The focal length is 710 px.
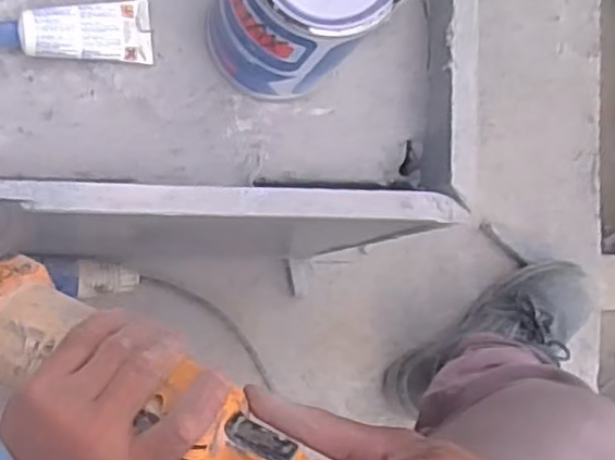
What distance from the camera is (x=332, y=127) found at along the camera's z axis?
1.812ft

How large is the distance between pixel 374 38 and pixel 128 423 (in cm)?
36.1

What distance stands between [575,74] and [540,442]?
744mm

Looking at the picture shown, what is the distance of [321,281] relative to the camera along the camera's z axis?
95.7cm

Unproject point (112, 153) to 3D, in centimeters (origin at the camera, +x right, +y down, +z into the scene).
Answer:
(-14.2, -5.6, 50.5)

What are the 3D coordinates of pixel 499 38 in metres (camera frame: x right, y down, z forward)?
(0.261, -0.266, 1.076)

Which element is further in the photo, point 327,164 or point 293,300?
point 293,300

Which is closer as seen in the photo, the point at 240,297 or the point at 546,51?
the point at 240,297

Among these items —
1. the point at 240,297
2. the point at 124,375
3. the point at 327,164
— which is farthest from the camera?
the point at 240,297

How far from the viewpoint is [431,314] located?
3.228ft

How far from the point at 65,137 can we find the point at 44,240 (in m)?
0.35

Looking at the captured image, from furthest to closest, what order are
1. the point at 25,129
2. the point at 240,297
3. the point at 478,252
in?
1. the point at 478,252
2. the point at 240,297
3. the point at 25,129

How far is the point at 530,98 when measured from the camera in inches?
42.29

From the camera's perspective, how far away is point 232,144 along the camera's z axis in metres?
0.53

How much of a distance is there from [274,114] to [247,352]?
1.430 feet

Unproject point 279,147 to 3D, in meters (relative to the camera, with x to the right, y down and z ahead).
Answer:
(-0.023, -0.061, 0.538)

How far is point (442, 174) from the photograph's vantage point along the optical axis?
0.54m

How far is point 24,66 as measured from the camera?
1.628 feet

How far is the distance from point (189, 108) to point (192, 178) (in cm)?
5.2

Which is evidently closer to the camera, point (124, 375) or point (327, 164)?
point (124, 375)

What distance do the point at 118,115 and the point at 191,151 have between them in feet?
0.19

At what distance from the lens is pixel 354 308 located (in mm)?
971

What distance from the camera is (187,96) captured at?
523mm
